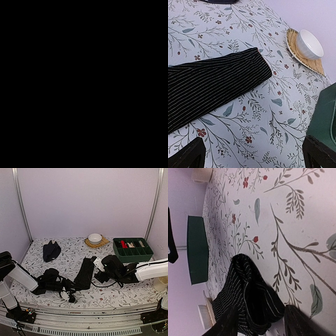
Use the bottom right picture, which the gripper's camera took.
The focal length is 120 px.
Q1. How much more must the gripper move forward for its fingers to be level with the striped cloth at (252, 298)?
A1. 0.016 m.

